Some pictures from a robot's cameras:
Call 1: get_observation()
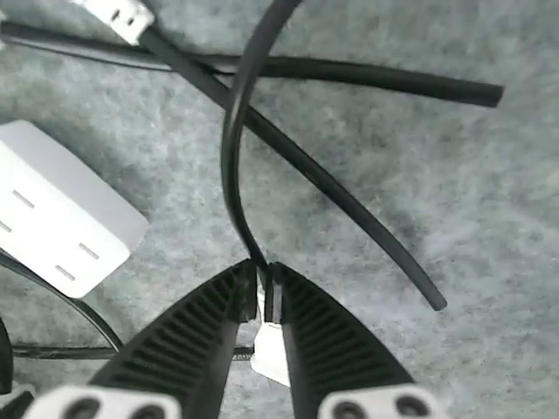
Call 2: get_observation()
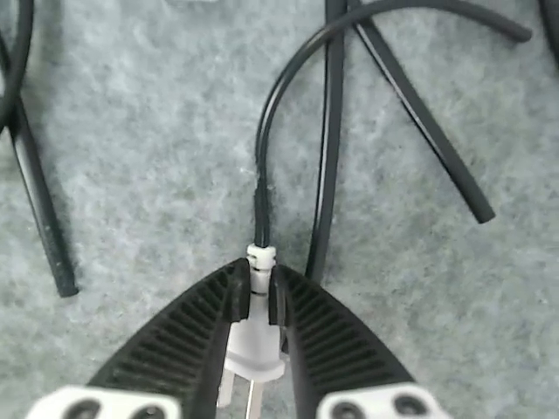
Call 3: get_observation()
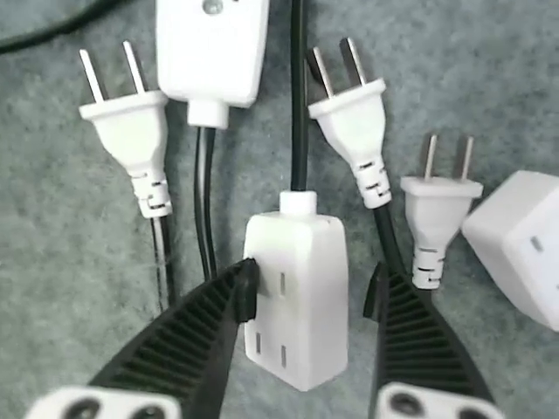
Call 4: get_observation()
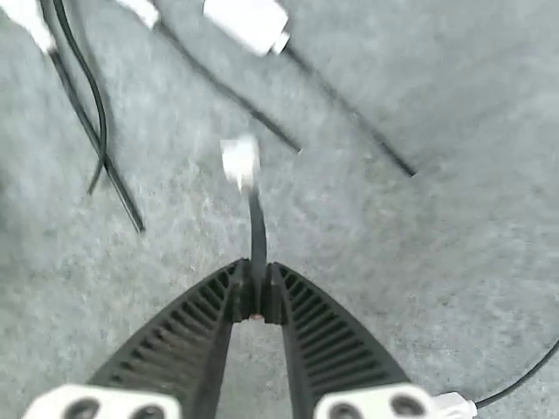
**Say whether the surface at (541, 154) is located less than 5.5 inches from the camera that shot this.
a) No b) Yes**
a) No

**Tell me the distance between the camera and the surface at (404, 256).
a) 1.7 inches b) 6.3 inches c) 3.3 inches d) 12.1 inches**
d) 12.1 inches

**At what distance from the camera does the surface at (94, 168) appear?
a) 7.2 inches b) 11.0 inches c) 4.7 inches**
b) 11.0 inches

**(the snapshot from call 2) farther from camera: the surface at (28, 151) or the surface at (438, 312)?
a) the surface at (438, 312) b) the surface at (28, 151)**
a) the surface at (438, 312)

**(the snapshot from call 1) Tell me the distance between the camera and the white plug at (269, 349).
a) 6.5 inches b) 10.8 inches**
a) 6.5 inches

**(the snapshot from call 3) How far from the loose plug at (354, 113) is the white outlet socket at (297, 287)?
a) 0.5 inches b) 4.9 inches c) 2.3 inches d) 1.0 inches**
c) 2.3 inches

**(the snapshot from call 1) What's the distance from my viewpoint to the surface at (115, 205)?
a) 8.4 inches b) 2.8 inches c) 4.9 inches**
c) 4.9 inches

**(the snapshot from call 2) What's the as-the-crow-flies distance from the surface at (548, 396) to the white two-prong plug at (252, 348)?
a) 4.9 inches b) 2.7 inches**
a) 4.9 inches

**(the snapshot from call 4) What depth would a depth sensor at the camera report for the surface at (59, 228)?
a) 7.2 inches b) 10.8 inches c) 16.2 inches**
b) 10.8 inches

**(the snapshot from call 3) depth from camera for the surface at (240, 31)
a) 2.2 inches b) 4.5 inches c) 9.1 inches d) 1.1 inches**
b) 4.5 inches

